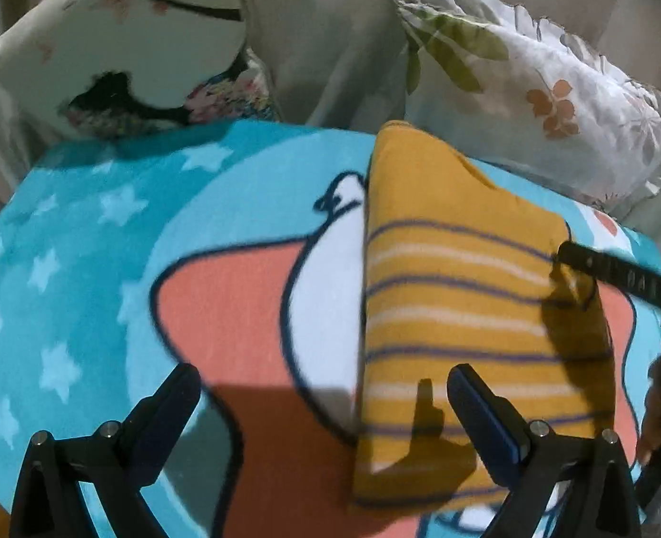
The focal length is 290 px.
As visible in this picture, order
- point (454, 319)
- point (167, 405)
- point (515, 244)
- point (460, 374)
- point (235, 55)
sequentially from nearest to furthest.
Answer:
point (167, 405) < point (460, 374) < point (454, 319) < point (515, 244) < point (235, 55)

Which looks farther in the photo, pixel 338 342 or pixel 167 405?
pixel 338 342

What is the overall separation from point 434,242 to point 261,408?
152 mm

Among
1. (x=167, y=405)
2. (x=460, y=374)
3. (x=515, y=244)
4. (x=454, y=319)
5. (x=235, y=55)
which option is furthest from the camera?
(x=235, y=55)

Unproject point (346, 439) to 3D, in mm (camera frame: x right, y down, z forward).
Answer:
(11, 107, 162)

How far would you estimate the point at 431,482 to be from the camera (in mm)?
116

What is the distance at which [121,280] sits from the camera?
7.84 inches

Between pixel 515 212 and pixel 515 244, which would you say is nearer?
pixel 515 244

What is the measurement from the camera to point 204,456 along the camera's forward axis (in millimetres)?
147

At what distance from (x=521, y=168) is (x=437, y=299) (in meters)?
0.271

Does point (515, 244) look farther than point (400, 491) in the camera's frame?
Yes

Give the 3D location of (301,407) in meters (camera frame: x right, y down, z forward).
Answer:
(-0.018, 0.087, 0.170)

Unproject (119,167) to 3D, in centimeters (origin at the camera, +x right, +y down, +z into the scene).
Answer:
(-24.2, -12.0, 25.9)

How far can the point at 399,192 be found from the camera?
0.207 metres

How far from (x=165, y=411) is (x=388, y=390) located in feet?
0.350

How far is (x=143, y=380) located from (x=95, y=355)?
0.173ft

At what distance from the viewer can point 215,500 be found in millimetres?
133

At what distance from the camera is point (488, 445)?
0.070 meters

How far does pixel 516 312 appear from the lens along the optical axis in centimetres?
15.9

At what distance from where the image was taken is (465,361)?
14.1cm

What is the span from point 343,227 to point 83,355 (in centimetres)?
24.3

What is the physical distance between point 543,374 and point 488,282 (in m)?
0.072

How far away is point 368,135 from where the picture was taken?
30.5cm
